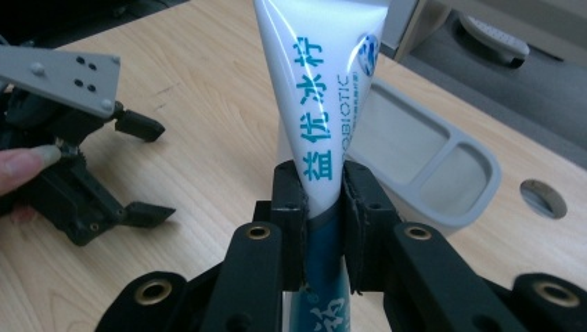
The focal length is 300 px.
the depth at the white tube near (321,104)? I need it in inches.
In this image, the depth of the white tube near (321,104) is roughly 3.2 inches.
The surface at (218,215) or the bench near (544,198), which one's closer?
Of the bench near (544,198) and the surface at (218,215), the shallower in depth is the surface at (218,215).
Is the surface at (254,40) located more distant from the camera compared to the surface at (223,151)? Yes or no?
yes
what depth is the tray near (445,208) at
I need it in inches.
The tray near (445,208) lies at roughly 7.2 inches from the camera.
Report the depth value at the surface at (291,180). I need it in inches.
The distance between the lens and the surface at (291,180) is 3.5 inches.
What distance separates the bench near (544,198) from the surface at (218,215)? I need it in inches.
The straight-line distance between the bench near (544,198) and the surface at (218,215) is 14.4 inches.
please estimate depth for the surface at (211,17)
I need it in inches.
Measured from the camera, the surface at (211,17) is 17.9 inches away.
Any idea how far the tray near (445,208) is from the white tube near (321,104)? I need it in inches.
Between the tray near (445,208) and the white tube near (321,104), the distance is 5.5 inches.
